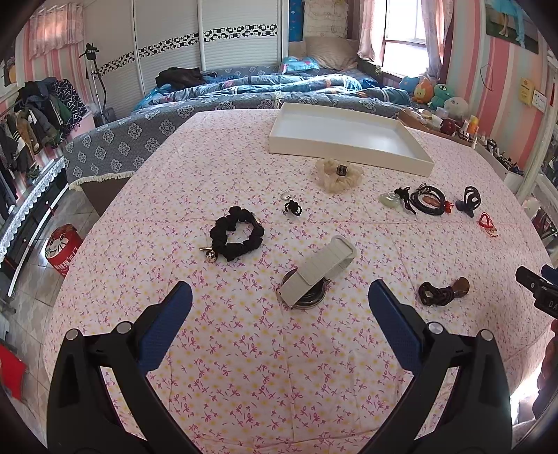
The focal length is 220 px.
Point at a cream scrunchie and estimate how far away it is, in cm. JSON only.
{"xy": [334, 183], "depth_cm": 31.1}
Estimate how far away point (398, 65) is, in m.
1.541
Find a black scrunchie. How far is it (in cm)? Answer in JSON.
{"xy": [225, 224], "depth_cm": 24.7}
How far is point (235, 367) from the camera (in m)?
0.150
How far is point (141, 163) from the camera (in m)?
0.895
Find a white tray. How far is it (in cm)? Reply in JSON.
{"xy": [305, 130], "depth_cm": 46.0}
